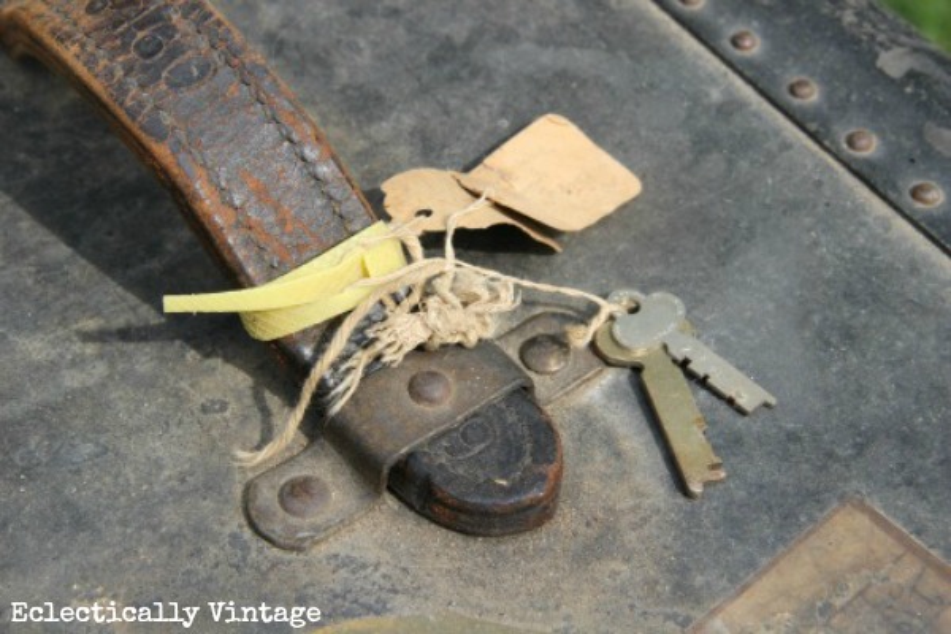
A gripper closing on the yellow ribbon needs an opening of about 0.012 m.
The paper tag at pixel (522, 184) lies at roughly 0.461 m from the camera.
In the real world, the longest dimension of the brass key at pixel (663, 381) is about 0.045 m.
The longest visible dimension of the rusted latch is 0.075 m.
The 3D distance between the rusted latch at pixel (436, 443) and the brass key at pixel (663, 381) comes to 0.055 m.
